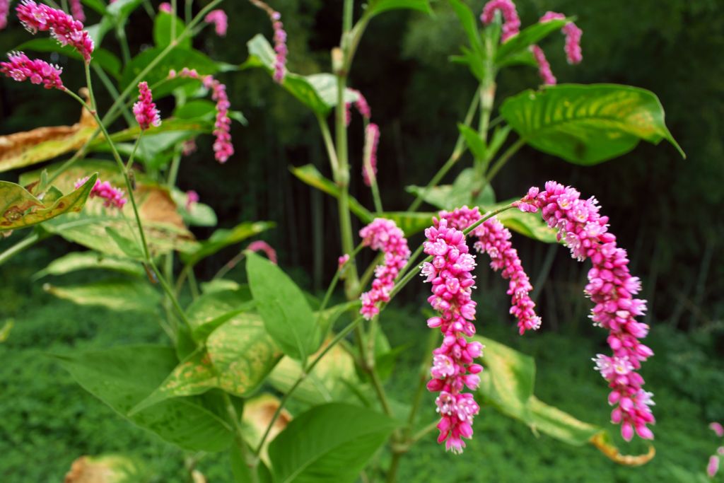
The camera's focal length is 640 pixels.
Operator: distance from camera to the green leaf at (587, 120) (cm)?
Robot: 29.2
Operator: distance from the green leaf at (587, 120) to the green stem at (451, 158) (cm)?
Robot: 8.9
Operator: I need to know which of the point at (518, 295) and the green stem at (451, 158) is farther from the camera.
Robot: green stem at (451, 158)
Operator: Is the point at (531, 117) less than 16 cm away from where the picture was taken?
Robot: nope
